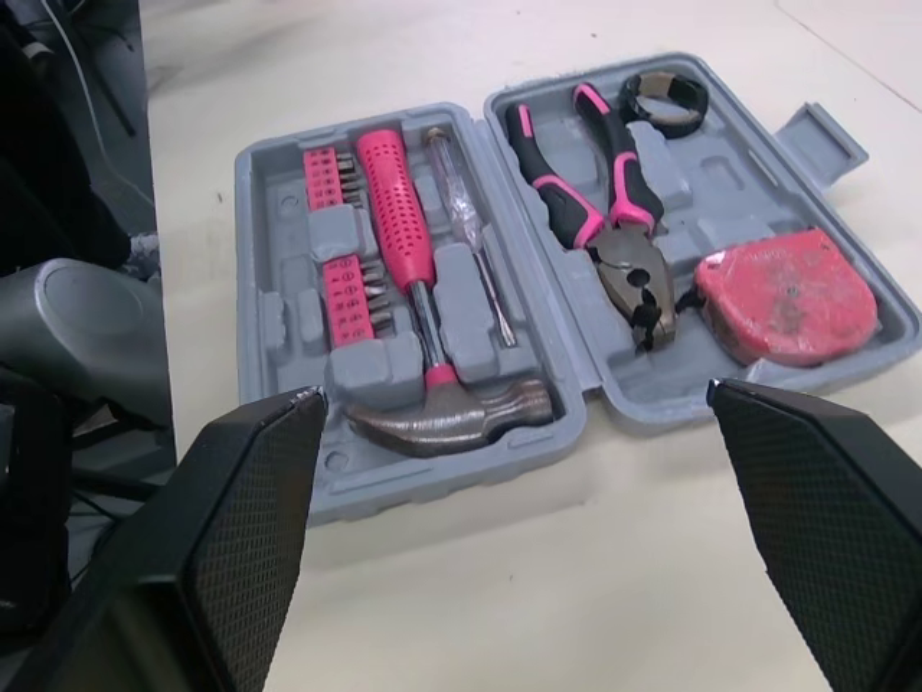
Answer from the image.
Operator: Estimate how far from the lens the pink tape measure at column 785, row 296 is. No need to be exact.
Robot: 21 centimeters.
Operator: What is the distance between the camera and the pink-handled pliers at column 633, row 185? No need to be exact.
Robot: 25 centimeters.
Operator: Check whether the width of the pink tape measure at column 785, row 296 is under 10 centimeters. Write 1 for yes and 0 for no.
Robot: 1
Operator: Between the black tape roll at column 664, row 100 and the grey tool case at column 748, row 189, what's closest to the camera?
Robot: The grey tool case.
